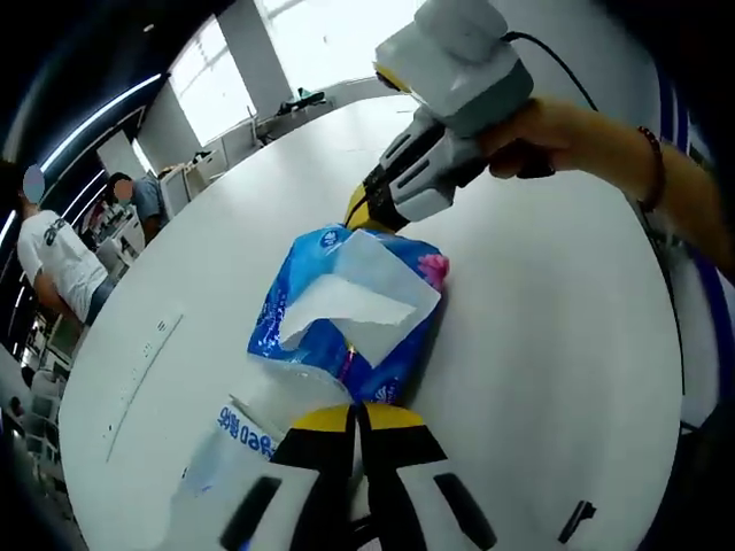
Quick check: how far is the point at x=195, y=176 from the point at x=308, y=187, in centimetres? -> 295.7
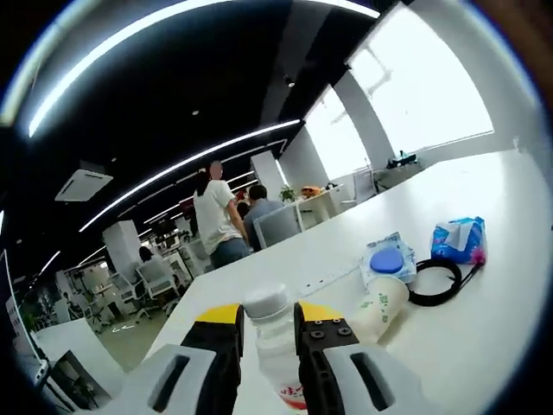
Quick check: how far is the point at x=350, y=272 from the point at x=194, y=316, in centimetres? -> 49.6
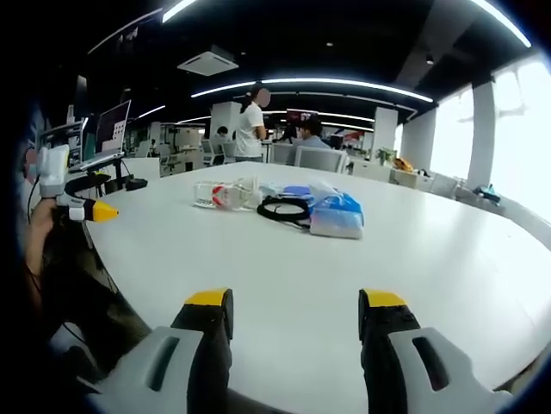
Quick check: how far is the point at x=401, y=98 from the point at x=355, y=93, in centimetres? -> 145.8
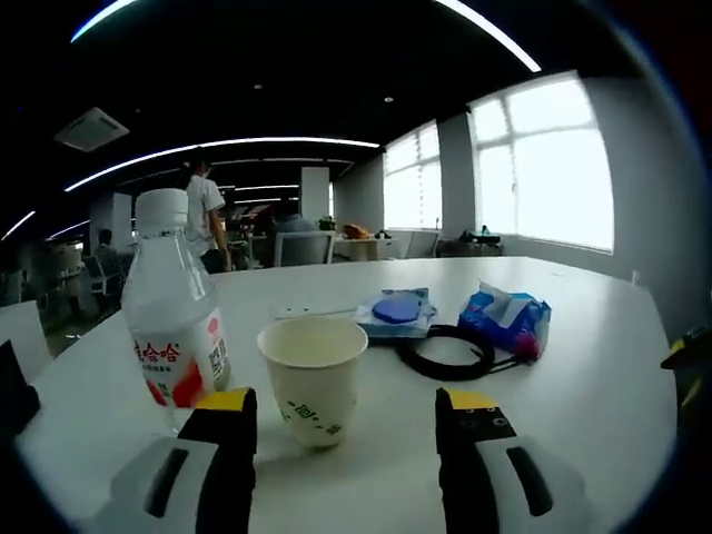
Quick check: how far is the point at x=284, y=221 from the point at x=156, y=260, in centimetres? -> 176.2
